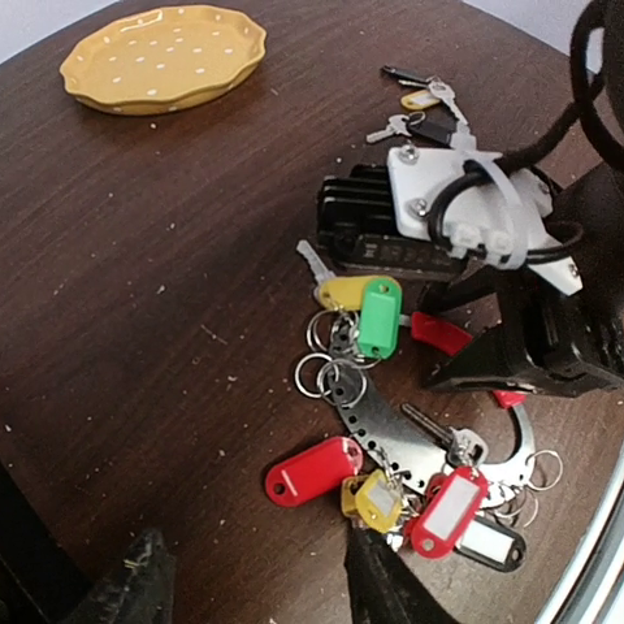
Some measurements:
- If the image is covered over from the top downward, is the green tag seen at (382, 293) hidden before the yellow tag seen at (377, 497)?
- yes
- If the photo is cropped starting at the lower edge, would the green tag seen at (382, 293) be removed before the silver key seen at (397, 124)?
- yes
